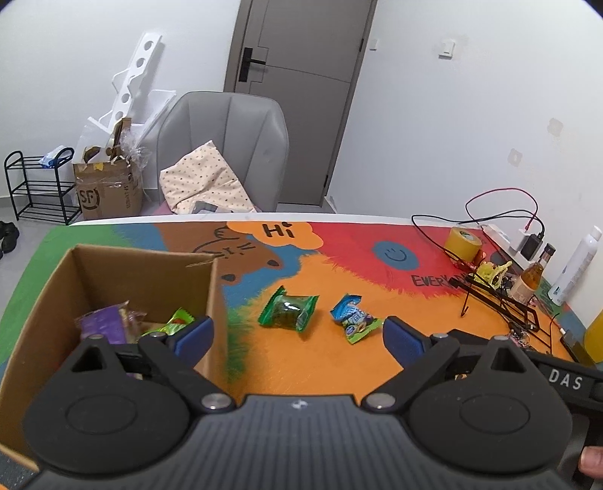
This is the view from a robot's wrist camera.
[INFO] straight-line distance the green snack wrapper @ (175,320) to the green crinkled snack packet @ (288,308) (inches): 4.9
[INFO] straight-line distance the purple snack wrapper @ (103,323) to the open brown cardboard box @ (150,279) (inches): 2.6
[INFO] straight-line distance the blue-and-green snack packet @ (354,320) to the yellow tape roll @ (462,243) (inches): 14.1
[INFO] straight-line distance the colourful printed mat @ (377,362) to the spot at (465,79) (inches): 46.0
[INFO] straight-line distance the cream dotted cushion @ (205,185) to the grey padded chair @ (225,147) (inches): 6.8
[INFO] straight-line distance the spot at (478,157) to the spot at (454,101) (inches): 11.4
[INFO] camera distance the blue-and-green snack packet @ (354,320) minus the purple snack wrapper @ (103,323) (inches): 5.3
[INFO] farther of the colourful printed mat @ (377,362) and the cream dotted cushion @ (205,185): cream dotted cushion
